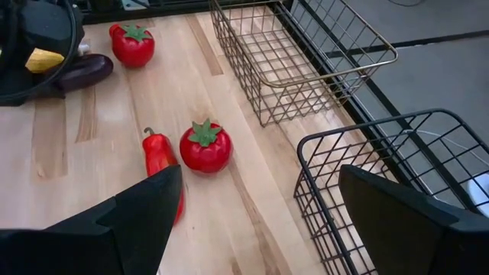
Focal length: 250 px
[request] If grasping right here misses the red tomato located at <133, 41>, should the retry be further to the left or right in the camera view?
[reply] left
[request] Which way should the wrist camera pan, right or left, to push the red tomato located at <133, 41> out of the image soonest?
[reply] right
